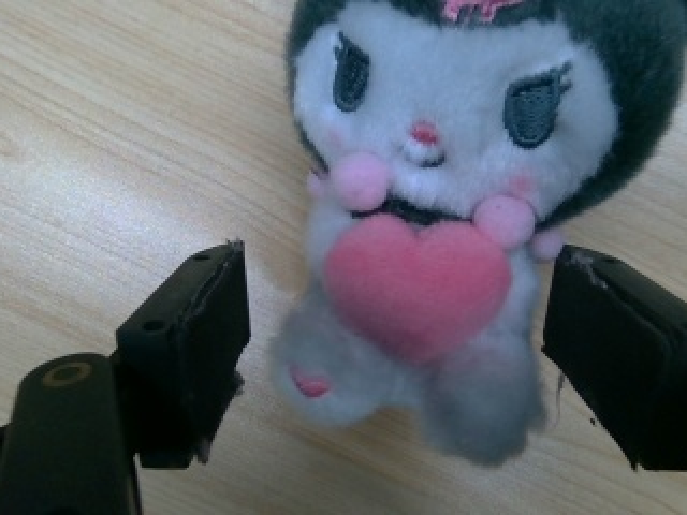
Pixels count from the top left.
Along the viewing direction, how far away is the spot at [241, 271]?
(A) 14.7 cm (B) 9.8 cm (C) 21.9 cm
B
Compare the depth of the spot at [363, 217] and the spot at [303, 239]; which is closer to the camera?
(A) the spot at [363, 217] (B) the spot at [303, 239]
A
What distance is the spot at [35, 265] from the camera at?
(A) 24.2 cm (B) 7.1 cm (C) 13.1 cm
C
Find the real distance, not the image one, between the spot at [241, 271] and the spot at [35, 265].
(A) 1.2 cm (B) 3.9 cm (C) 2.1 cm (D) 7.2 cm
D
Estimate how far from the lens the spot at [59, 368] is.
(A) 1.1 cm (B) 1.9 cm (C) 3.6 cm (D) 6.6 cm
D
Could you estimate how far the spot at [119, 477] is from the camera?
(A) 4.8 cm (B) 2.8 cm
A
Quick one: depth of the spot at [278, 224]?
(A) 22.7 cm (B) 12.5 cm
B
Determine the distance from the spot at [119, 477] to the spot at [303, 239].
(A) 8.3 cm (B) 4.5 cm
A
